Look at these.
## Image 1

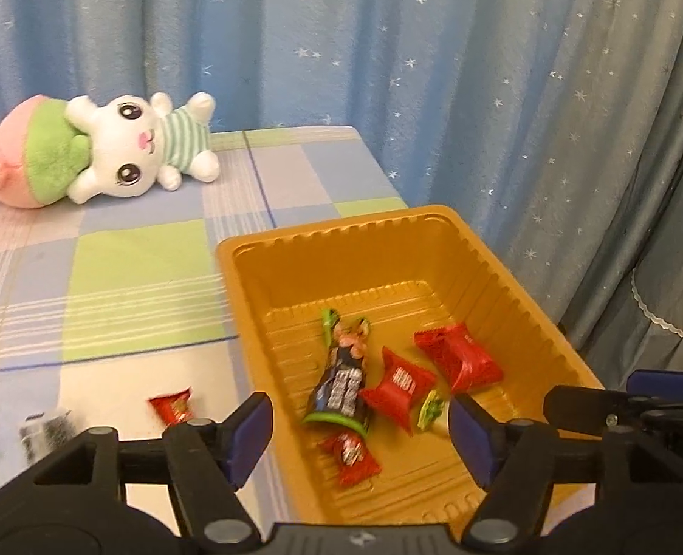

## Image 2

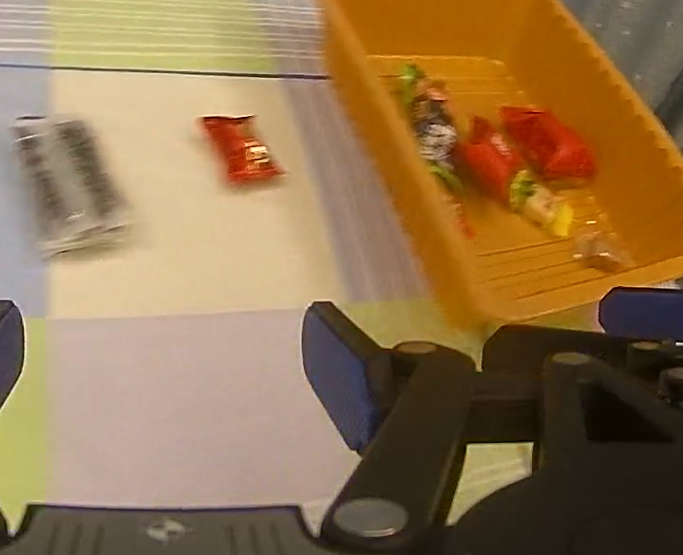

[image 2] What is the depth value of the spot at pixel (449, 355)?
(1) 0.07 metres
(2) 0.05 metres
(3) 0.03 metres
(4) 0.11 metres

4

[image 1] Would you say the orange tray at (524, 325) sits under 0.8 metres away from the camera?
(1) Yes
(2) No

1

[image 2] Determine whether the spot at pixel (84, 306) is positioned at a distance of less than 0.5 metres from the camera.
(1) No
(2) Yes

2

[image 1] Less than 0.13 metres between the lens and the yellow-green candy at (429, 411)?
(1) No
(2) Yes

1

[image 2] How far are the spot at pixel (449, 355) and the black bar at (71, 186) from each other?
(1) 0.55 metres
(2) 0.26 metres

2

